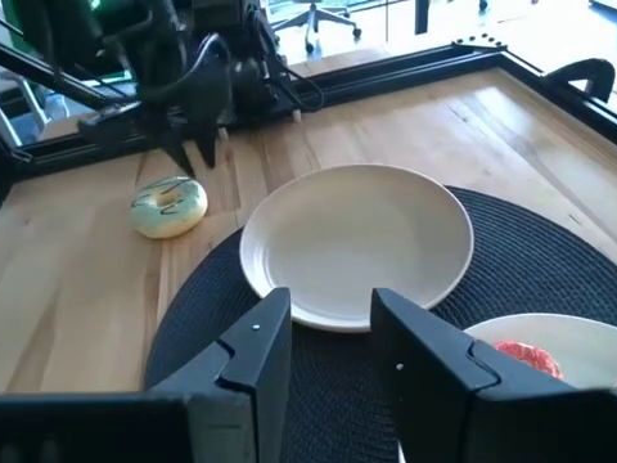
**Is the spot at x=73, y=151 nearer the camera than the spot at x=431, y=320, or is it the reverse?**
the spot at x=431, y=320

**Is the spot at x=378, y=338 nearer the camera than the spot at x=364, y=286, or is it the reverse?**
the spot at x=378, y=338

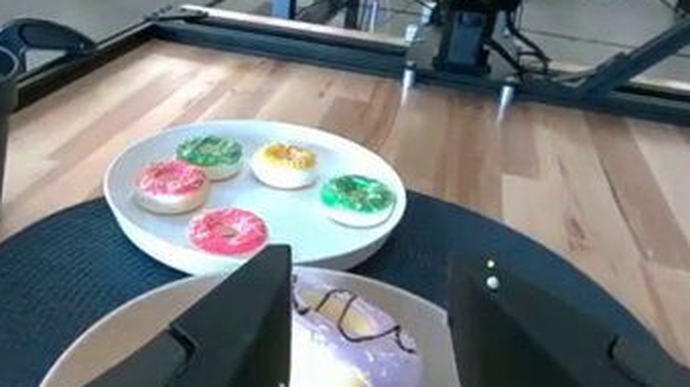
**Is the spot at x=325, y=185 nearer the camera than the spot at x=504, y=296, or is it the reverse?**
the spot at x=504, y=296

**Is the spot at x=153, y=183 nearer the camera than the spot at x=130, y=278, or is it the reverse?**
the spot at x=130, y=278

